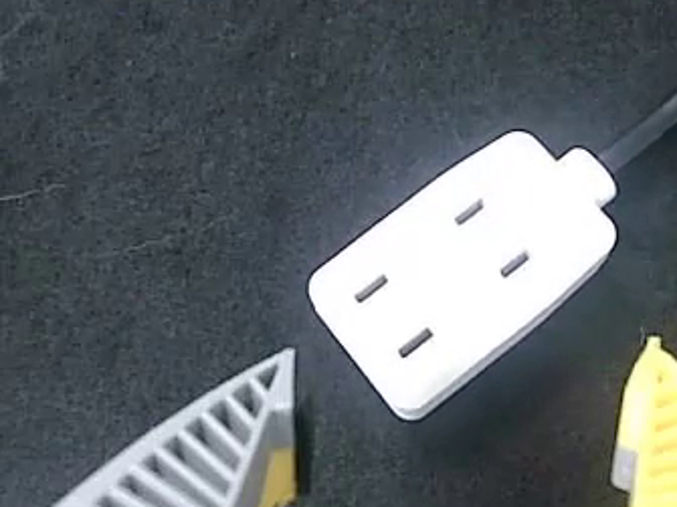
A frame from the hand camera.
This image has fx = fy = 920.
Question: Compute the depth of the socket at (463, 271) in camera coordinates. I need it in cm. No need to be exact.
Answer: Approx. 16 cm.

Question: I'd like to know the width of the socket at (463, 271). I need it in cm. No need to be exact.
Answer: Approx. 3 cm.

